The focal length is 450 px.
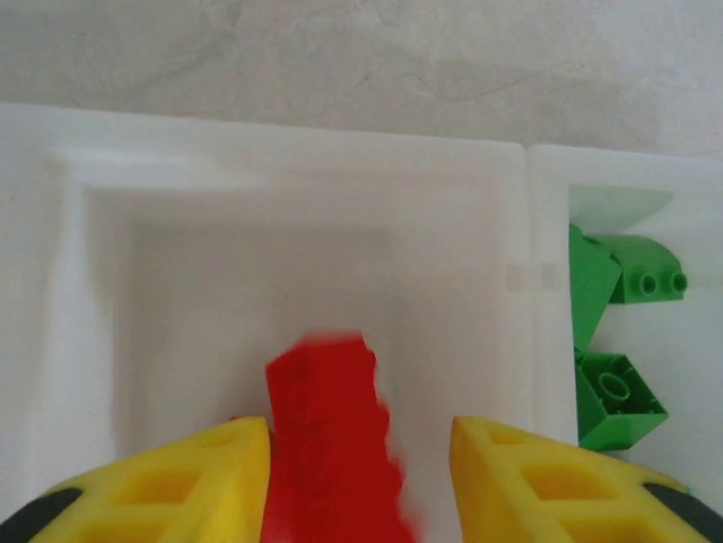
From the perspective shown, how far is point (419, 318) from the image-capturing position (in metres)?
0.171

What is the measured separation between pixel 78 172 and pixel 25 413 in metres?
0.048

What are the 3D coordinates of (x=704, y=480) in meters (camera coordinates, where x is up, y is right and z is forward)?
(-0.085, 0.144, 0.182)

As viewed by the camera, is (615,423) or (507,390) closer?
(507,390)

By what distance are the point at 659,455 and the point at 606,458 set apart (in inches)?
6.80

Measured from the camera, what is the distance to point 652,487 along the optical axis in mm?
62

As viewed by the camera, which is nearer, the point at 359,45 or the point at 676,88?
the point at 359,45

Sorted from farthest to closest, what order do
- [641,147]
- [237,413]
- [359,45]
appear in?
[641,147] > [359,45] > [237,413]

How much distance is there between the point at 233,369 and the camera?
0.542ft

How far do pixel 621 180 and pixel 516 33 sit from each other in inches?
4.86

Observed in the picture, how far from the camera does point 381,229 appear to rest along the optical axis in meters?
0.175

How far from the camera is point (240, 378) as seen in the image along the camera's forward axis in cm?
16.6

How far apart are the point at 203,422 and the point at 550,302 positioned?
0.125 metres

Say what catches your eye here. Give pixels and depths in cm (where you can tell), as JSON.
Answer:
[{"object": "green studded bricks", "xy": [616, 396], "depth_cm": 18.1}, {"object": "studded red brick", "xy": [328, 441]}, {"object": "low-walled rectangular tray", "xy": [514, 158], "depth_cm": 11.4}]

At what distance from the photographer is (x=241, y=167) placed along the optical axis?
0.327 feet

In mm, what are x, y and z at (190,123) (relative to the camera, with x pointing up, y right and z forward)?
(31, -34, 92)

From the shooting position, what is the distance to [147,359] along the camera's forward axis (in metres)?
0.157

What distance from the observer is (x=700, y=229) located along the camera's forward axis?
0.177m
